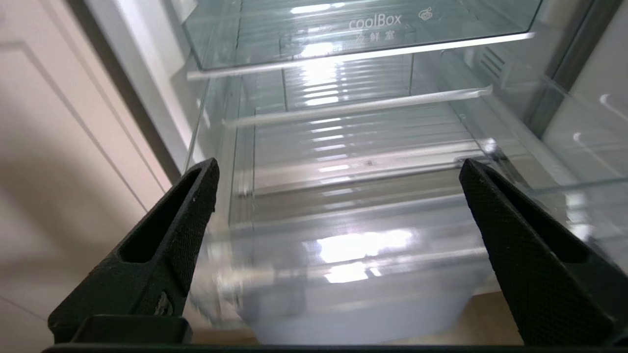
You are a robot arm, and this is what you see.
Q: From where the camera stands, is pixel (24, 255) or pixel (503, 310) closer?
A: Pixel (24, 255)
Q: From where the camera stands, is pixel (226, 49) or pixel (306, 145) closer?
A: Pixel (226, 49)
Q: From where the camera stands, is pixel (56, 208) or pixel (110, 64) closer?
A: Pixel (110, 64)
